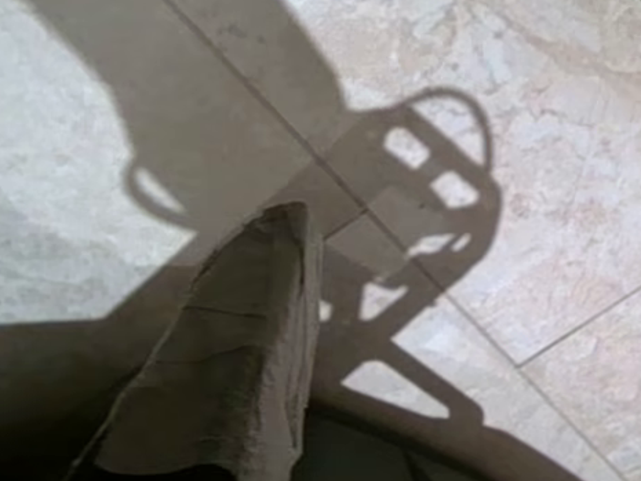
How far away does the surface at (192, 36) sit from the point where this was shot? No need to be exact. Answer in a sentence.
Measured from the camera, the surface at (192, 36) is 54 cm away.
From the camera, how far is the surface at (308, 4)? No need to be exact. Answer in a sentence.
The range from the camera to the surface at (308, 4) is 54 cm.
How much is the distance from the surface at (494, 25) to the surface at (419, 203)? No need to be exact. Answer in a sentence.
The direct distance between the surface at (494, 25) and the surface at (419, 203) works out to 14 cm.
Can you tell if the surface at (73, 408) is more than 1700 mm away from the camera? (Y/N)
N
